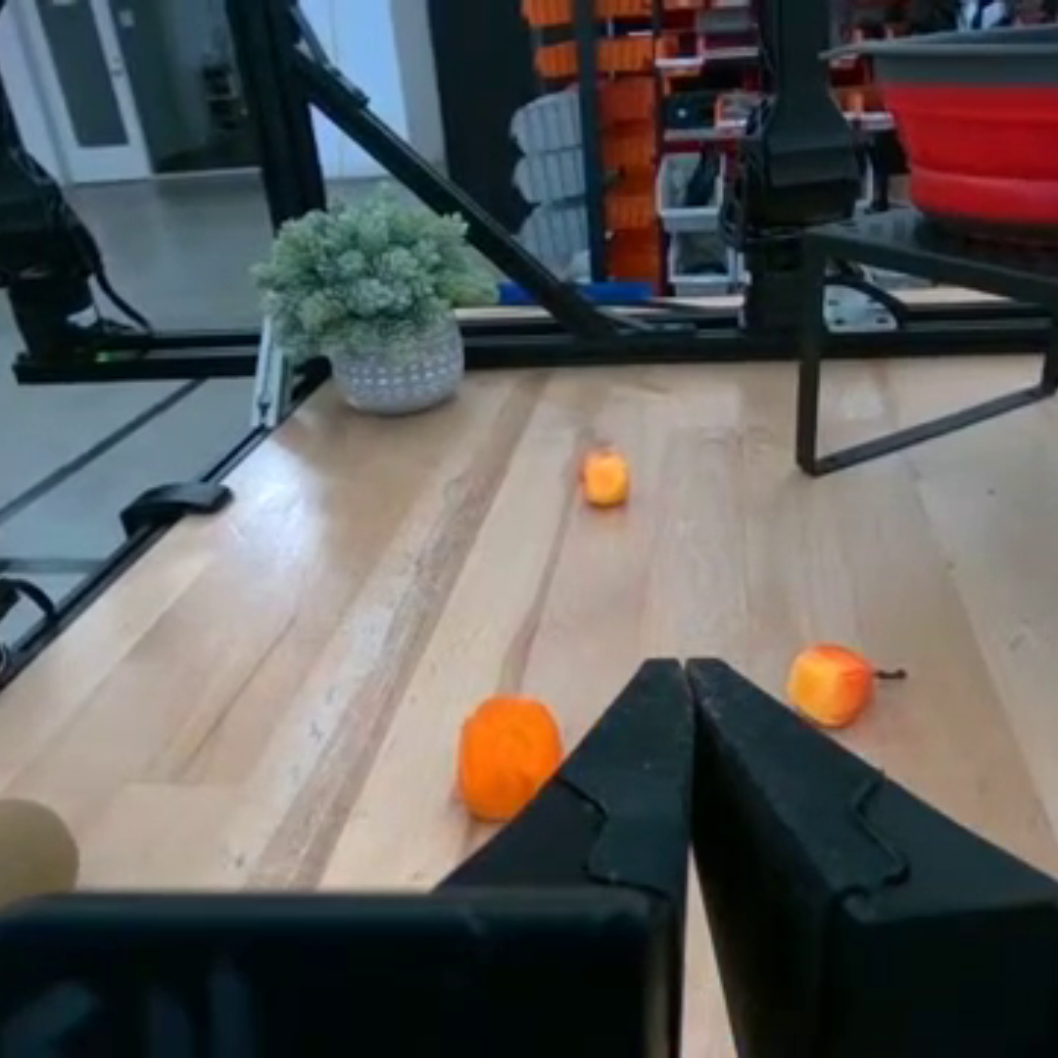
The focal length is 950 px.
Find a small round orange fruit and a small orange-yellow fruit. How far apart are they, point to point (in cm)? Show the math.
Small round orange fruit: pixel (506, 739), depth ≈ 31.9 cm
Small orange-yellow fruit: pixel (833, 677), depth ≈ 34.6 cm
Offset in the image plane ≈ 11.8 cm
Depth offset = 34.6 - 31.9 = 2.7 cm
Straight-line distance = sqrt(offset in the image plane^2 + depth offset^2) = sqrt(11.8^2 + 2.7^2) = 12.1 cm
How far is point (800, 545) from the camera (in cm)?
47.5
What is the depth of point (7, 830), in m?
0.286
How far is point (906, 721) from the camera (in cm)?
35.5
